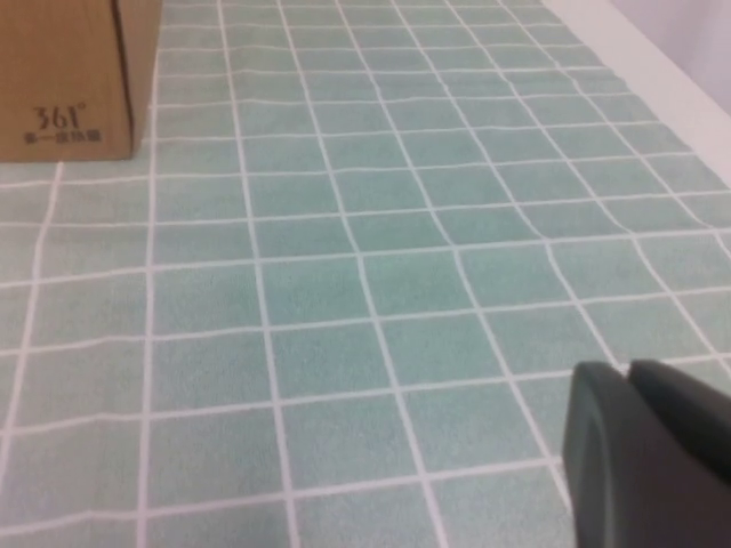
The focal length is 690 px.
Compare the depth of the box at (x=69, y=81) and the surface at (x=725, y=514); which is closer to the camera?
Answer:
The surface at (x=725, y=514)
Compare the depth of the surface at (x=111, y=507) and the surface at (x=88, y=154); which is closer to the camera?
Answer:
The surface at (x=111, y=507)
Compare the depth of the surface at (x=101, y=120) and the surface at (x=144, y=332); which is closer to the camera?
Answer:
The surface at (x=144, y=332)
